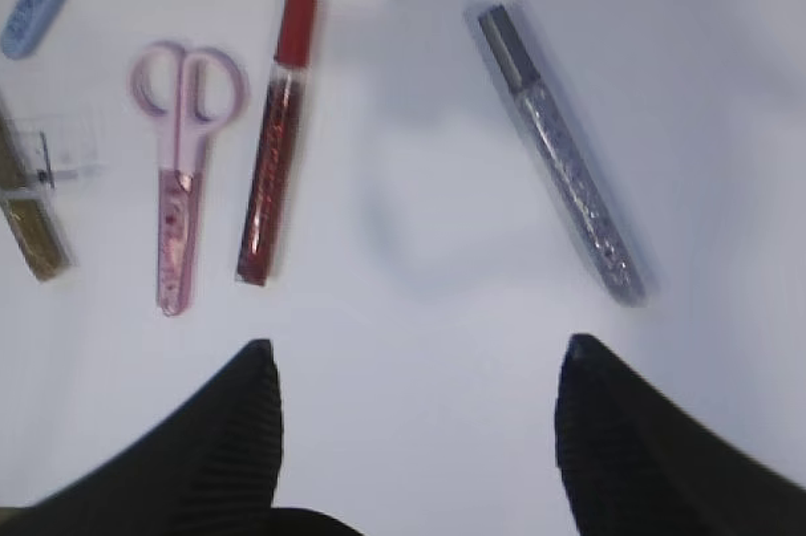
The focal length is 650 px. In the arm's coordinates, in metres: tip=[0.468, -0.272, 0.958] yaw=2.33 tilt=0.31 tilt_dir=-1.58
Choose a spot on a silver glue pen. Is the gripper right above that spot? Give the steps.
Silver glue pen: pixel (538, 110)
Going straight down, the gripper lands at: (494, 199)
Offset right in the picture ≈ 0.017 m
Offset up in the picture ≈ 0.039 m
Picture right, in the arm's axes = (cos(yaw), sin(yaw)) = (cos(2.33), sin(2.33)) = (-0.688, 0.725)
Picture up, in the arm's axes = (-sin(yaw), cos(yaw)) = (-0.725, -0.688)
Move = offset right × picture right + offset up × picture up = 0.017 × (-0.688, 0.725) + 0.039 × (-0.725, -0.688) = (-0.040, -0.015) m
Goal = tip + move = (0.468, -0.272) + (-0.040, -0.015) = (0.428, -0.287) m
Distance to move = √((-0.040)² + (-0.015)²) = 0.043 m
Lined up (within 0.02 m)? 0.043 ≥ 0.02, so no
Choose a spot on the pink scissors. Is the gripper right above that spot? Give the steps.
Pink scissors: pixel (183, 128)
Going straight down, the gripper lands at: (494, 199)
Offset right in the picture ≈ -0.139 m
Offset up in the picture ≈ 0.029 m
Picture right, in the arm's axes = (cos(yaw), sin(yaw)) = (cos(2.33), sin(2.33)) = (-0.688, 0.725)
Picture up, in the arm's axes = (-sin(yaw), cos(yaw)) = (-0.725, -0.688)
Move = offset right × picture right + offset up × picture up = -0.139 × (-0.688, 0.725) + 0.029 × (-0.725, -0.688) = (0.075, -0.121) m
Goal = tip + move = (0.468, -0.272) + (0.075, -0.121) = (0.543, -0.393) m
Distance to move = √(0.075² + (-0.121)²) = 0.142 m
Lined up (within 0.02 m)? 0.142 ≥ 0.02, so no
